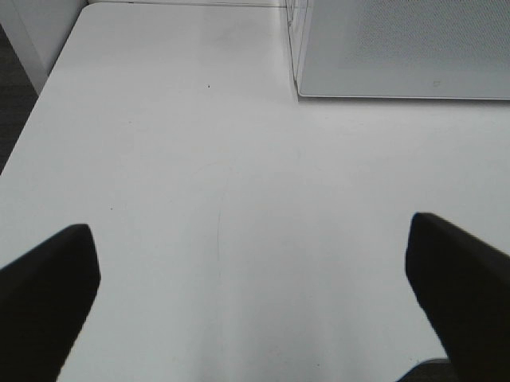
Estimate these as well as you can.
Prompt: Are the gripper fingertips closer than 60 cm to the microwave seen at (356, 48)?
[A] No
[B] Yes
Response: B

